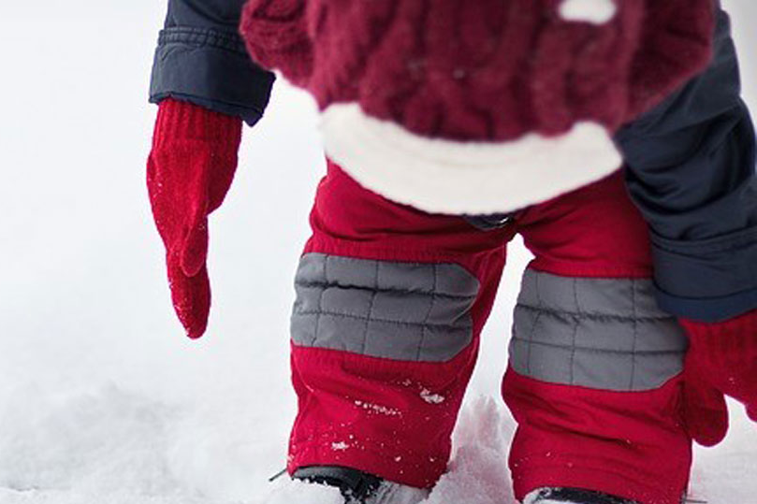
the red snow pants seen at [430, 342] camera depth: 146 cm.
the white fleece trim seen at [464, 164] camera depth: 105 cm.
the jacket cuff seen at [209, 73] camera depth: 136 cm.
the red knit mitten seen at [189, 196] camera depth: 139 cm.
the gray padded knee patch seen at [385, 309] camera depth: 146 cm.
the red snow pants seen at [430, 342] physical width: 31 cm.
